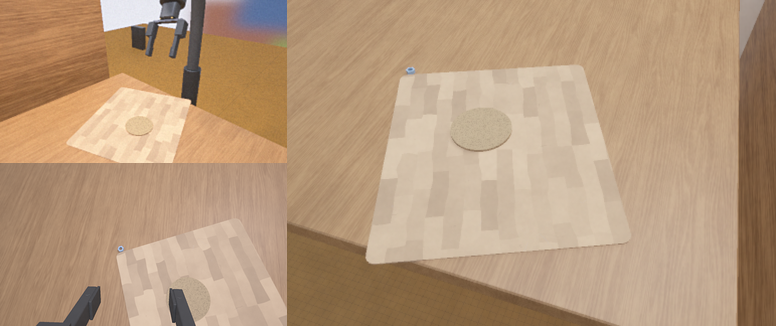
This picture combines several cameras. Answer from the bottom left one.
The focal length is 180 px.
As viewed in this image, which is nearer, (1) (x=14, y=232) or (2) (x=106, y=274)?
(2) (x=106, y=274)

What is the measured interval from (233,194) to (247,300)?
25.6cm

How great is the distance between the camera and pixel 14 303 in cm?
44.5

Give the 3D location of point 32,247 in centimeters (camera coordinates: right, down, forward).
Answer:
(-31.0, 0.9, 49.5)

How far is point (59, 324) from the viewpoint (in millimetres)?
103

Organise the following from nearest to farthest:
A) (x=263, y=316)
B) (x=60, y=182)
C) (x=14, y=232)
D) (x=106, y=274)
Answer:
(x=263, y=316)
(x=106, y=274)
(x=14, y=232)
(x=60, y=182)

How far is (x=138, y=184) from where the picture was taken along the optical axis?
51.2 centimetres

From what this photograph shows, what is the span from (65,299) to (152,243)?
0.252 meters

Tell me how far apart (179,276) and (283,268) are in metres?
0.216

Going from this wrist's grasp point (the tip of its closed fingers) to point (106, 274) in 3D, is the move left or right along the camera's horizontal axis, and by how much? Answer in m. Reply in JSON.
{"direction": "left", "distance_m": 0.083}

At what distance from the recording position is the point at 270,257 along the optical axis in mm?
386

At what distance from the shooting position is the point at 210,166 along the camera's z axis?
0.493 meters

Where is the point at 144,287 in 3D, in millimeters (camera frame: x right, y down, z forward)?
(2, 97, 406)

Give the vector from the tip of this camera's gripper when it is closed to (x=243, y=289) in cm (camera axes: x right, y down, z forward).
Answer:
(21.8, 4.8, 21.3)

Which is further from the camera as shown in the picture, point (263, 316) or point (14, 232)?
point (14, 232)

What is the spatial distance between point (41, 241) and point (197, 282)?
1.408ft

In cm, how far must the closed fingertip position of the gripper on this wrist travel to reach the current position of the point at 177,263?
26.9

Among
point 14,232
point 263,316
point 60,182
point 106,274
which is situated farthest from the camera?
point 60,182

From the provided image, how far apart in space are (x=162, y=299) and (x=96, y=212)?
29.6 centimetres

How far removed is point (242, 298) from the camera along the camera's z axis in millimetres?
365

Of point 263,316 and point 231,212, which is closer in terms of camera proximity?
point 263,316

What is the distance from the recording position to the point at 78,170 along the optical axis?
0.569 meters

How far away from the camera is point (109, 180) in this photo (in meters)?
0.535

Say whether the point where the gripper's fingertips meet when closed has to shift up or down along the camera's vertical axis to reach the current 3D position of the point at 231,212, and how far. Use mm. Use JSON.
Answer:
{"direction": "up", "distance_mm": 122}

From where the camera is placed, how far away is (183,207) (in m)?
0.462

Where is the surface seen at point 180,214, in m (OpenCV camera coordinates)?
(0.096, -0.077, 0.457)

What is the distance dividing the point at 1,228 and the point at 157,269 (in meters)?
0.490
